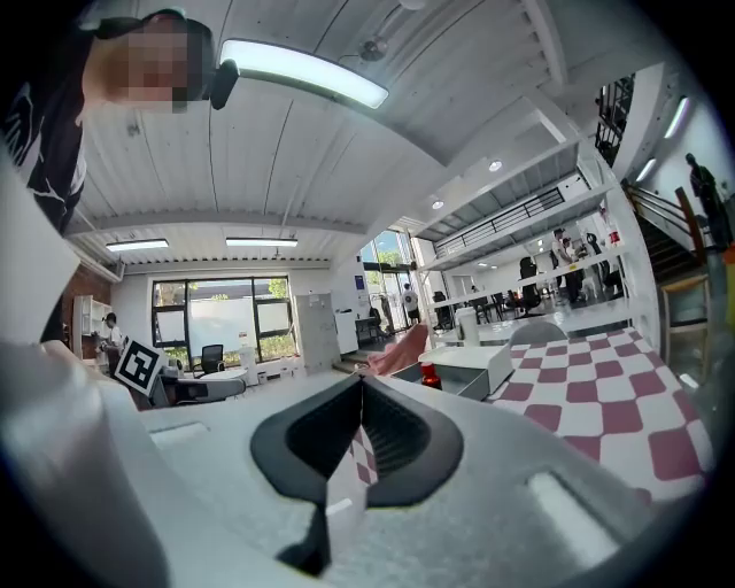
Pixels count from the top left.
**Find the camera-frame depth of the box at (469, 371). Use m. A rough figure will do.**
Approx. 0.37 m

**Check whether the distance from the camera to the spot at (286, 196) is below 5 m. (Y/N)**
Y

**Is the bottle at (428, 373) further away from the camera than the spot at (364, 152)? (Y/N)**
N

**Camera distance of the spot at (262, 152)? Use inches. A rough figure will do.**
Approx. 56 in

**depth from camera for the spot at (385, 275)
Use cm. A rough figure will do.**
Approx. 652 cm

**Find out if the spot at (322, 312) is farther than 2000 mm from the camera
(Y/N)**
Y

